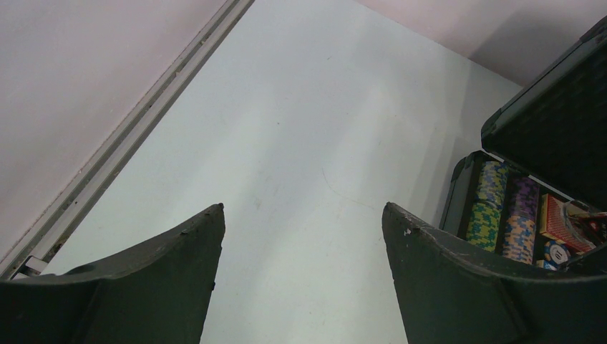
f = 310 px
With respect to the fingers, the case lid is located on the right.
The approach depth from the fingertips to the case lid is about 22.3cm.
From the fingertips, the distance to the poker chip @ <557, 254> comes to 44.1cm.
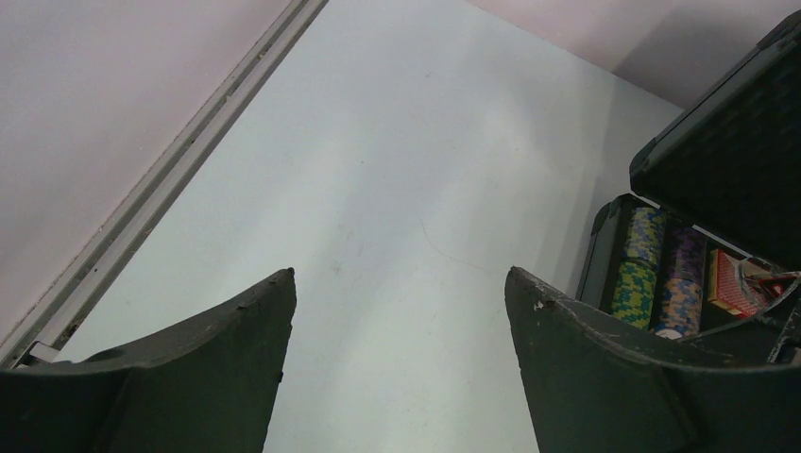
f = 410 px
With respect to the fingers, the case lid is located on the right.
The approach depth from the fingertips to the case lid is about 22.7cm.
